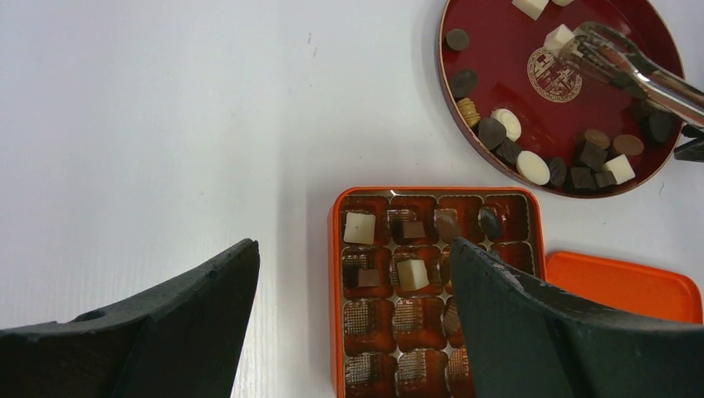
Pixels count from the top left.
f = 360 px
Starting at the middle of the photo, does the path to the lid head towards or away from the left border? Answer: Away from
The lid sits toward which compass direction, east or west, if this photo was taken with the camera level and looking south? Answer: West
